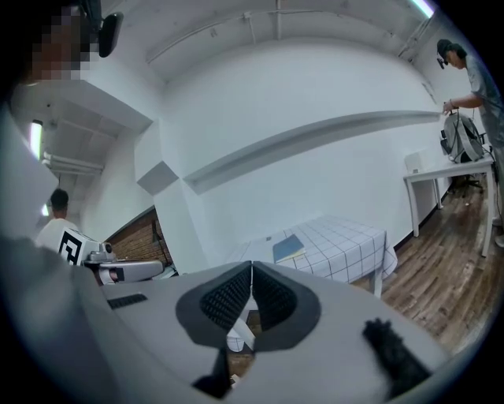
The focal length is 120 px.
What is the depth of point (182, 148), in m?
0.93
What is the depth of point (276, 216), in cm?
97.7
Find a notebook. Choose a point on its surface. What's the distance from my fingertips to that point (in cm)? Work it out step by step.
Where the fingertips would meet: pixel (246, 258), depth: about 10.7 cm
Notebook: pixel (288, 248), depth: about 56.1 cm
Ahead = object depth - fingertip depth = 56.1 - 10.7 = 45.4 cm
Right of the fingertips: about 17.9 cm
Down from the fingertips: about 17.7 cm
Total distance = sqrt(ahead^2 + right^2 + down^2) = sqrt(45.4^2 + 17.9^2 + 17.7^2) = 51.9 cm
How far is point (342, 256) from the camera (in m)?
0.35
